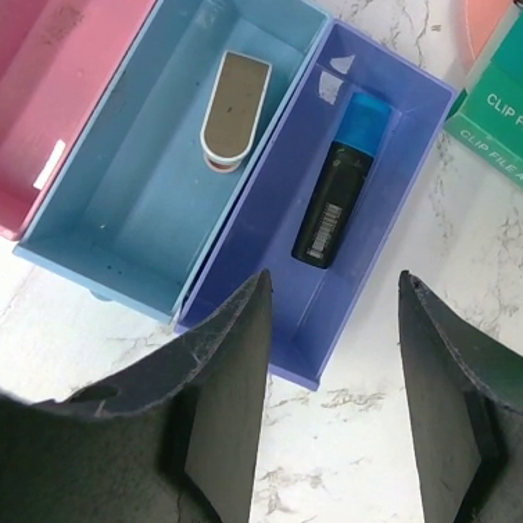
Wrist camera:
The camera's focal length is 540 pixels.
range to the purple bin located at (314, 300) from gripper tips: 18.5 cm
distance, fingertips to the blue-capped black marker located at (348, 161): 17.8 cm
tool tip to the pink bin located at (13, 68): 25.5 cm
